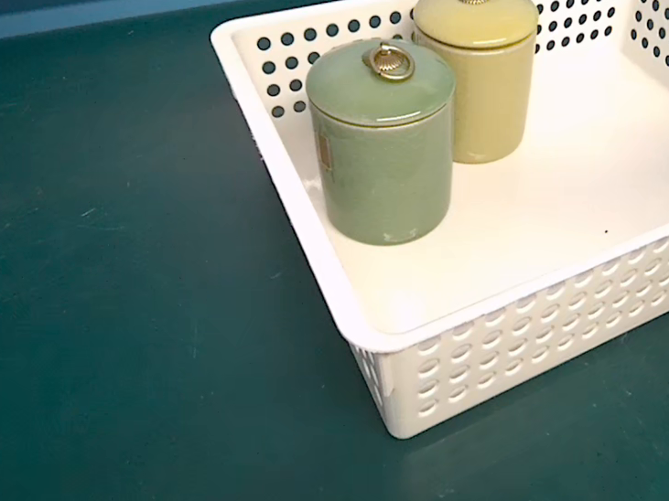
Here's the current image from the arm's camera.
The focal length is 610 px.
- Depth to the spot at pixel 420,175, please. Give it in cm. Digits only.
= 32.2
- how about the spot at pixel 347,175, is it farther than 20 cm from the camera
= yes
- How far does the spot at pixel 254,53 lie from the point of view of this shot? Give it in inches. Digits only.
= 15.6
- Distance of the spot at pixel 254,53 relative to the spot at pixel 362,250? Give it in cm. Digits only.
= 13.9
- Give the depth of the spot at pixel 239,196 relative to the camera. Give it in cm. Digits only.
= 39.4
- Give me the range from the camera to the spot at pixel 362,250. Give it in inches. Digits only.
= 13.8
